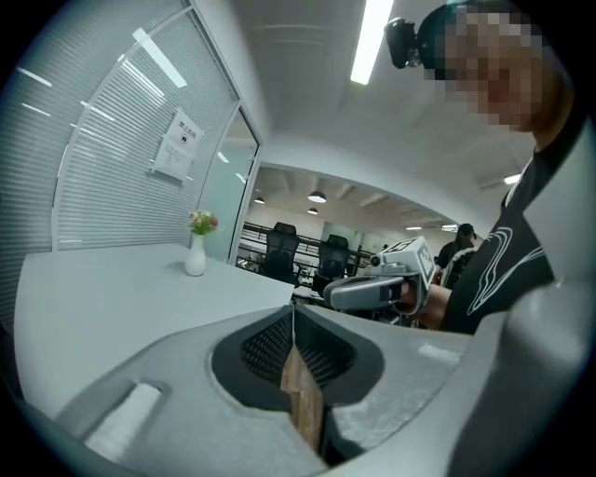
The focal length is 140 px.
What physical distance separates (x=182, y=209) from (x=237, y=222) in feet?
4.16

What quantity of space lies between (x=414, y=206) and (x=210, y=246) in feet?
12.04

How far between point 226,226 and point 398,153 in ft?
11.15

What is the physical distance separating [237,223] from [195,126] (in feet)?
5.36

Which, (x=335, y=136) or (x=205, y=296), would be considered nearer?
(x=205, y=296)

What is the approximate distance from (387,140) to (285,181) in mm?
2910

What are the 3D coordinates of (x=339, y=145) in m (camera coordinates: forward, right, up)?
(2.223, 0.744, 1.654)

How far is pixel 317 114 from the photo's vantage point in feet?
7.26

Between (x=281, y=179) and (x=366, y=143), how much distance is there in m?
2.62

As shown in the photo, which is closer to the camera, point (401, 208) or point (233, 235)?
point (233, 235)

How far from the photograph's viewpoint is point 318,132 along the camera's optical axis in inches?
87.86

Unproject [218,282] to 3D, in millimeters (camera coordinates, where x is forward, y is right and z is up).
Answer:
(616, -390, -223)

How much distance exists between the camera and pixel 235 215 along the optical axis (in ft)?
7.20

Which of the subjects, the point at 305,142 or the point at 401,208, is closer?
the point at 305,142

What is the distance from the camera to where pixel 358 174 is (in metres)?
2.23

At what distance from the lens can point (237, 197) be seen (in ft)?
6.85

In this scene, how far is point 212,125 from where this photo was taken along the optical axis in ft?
3.30

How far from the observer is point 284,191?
163.48 inches

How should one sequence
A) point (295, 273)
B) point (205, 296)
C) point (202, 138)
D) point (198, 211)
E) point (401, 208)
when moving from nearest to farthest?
point (205, 296) → point (198, 211) → point (202, 138) → point (295, 273) → point (401, 208)

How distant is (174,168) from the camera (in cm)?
80.4

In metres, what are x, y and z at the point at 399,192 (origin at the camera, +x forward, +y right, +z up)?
(2.206, 1.860, 0.830)

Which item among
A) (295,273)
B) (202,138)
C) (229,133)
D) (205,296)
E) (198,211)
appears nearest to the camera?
(205,296)

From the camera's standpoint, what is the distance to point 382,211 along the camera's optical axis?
4127mm
